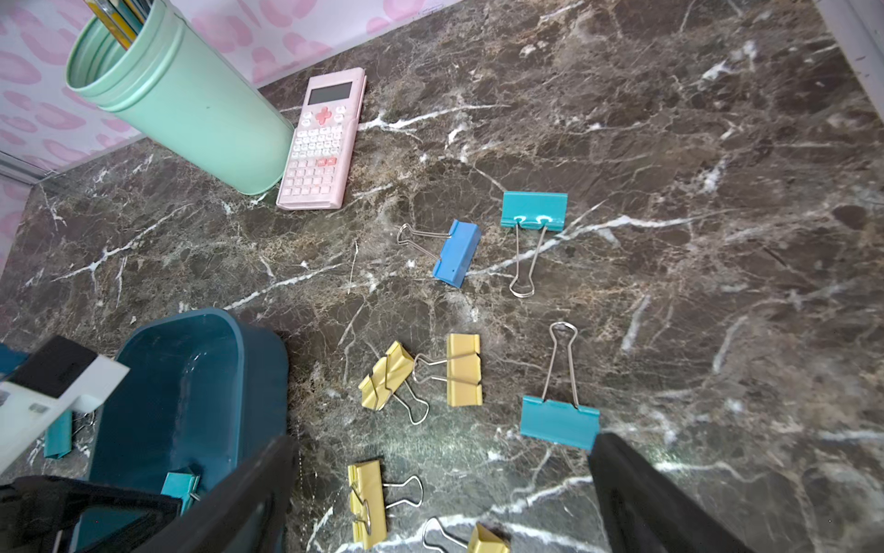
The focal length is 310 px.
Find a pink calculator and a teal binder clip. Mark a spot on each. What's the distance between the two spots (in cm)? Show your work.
Pink calculator: at (314, 179), depth ≈ 33.6 cm
Teal binder clip: at (532, 210), depth ≈ 25.3 cm
Offset across the image ≈ 21.7 cm
Depth offset = 33.6 - 25.3 = 8.3 cm
Straight-line distance = sqrt(offset across the image^2 + depth offset^2) = sqrt(21.7^2 + 8.3^2) = 23.2 cm
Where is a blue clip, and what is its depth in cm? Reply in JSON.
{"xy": [458, 248], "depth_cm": 26.4}
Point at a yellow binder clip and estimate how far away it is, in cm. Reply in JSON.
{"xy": [462, 379], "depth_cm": 23.7}
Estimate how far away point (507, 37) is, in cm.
32.5
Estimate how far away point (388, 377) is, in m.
0.25
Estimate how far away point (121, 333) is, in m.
0.40
